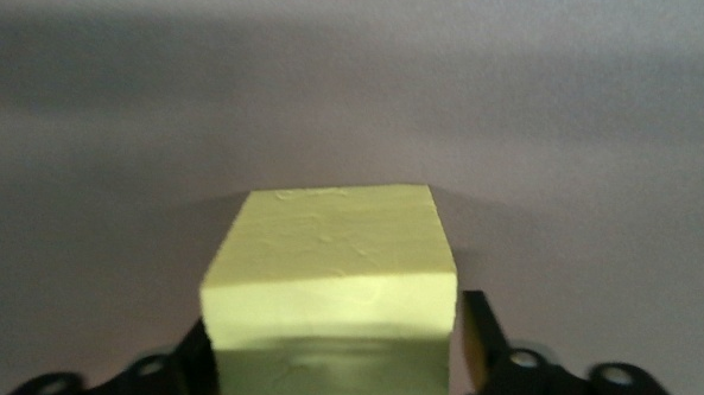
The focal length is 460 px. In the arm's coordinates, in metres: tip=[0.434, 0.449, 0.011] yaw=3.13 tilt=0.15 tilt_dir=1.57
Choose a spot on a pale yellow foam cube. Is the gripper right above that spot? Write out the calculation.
Pale yellow foam cube: at (333, 325)
Going straight down, the gripper lands at: (352, 304)
Offset right in the image ≈ -0.001 m
Offset up in the image ≈ 0.026 m, after correcting for the viewing angle (in raw pixels, the point is below the landing spot)
Image right, in the arm's axes = (cos(yaw), sin(yaw)) = (cos(3.13), sin(3.13)) = (-1.000, 0.012)
Image up, in the arm's axes = (-sin(yaw), cos(yaw)) = (-0.012, -1.000)
Move = offset right × image right + offset up × image up = -0.001 × (-1.000, 0.012) + 0.026 × (-0.012, -1.000) = (0.001, -0.026) m
Goal = tip + move = (0.434, 0.449) + (0.001, -0.026) = (0.435, 0.423) m
Length of the move = √(0.001² + (-0.026)²) = 0.026 m
Lined up (within 0.02 m)? 0.026 ≥ 0.02, so no
